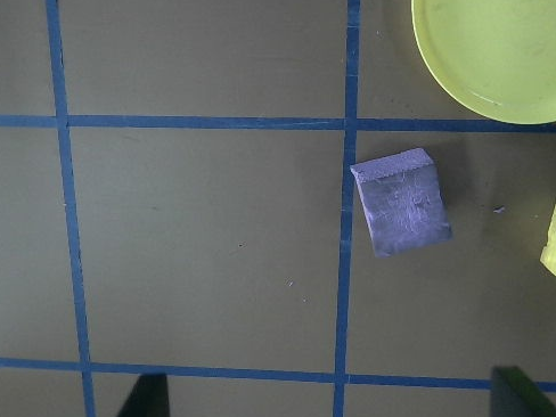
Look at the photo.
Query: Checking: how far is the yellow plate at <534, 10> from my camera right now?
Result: 39.0 centimetres
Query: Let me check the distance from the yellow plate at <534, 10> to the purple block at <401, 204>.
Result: 18.0 centimetres
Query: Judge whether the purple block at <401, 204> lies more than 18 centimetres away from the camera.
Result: yep
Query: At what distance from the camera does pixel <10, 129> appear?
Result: 45.9 centimetres
